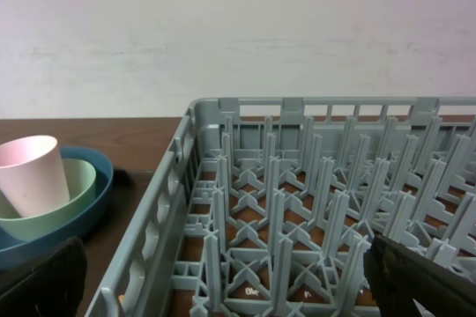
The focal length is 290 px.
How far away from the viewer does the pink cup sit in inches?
11.5
